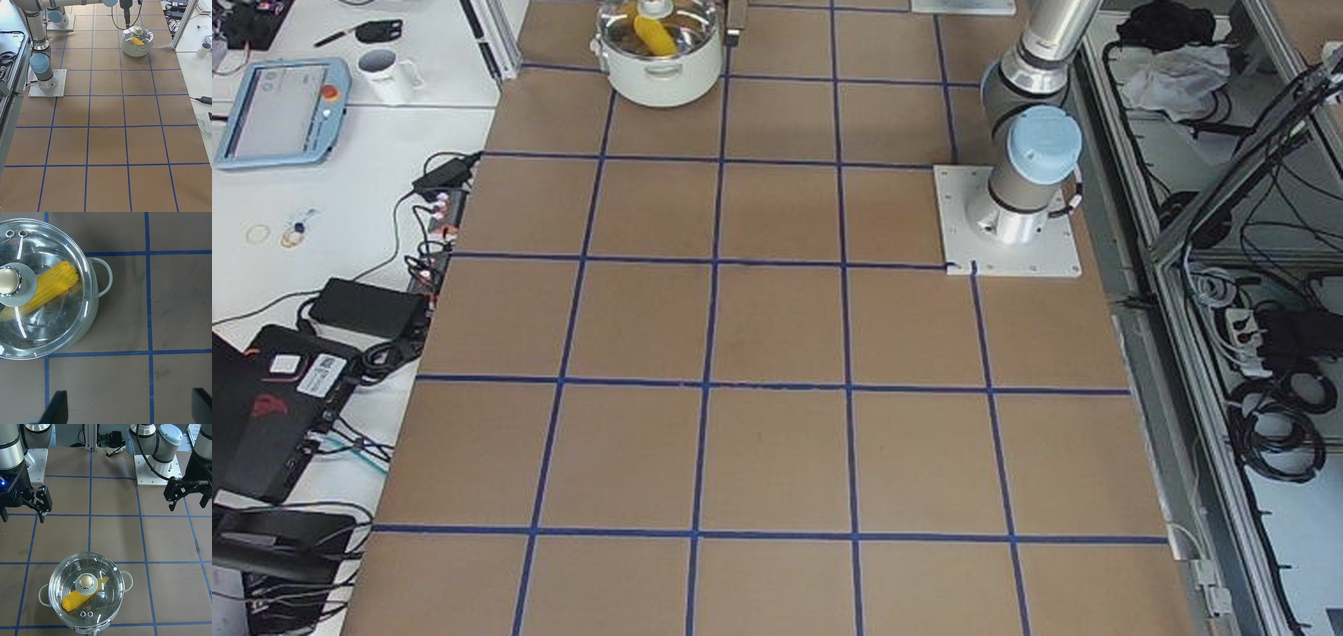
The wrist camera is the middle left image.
In the wrist camera image, what side-to-side and up-down translation aligns the tool tip with the corn at (54, 285)?
[A] left 124 millimetres, down 99 millimetres [B] right 124 millimetres, down 99 millimetres [C] right 124 millimetres, up 99 millimetres [D] left 124 millimetres, up 99 millimetres
D
Give the horizontal offset in the image from the fingertips to the lid at (28, 287).
[A] left 141 millimetres [B] right 141 millimetres
A
how much further does the gripper need to advance to be level with the lid at (28, 287)
[A] 236 millimetres [B] 160 millimetres
B
Along the approach axis only, how far from the fingertips to the corn at (54, 285)?
[A] 241 millimetres [B] 76 millimetres [C] 136 millimetres
A
Measure how far the lid at (28, 287) sits above or below the gripper's centerline in the wrist view.
[A] up 91 millimetres [B] down 91 millimetres
A
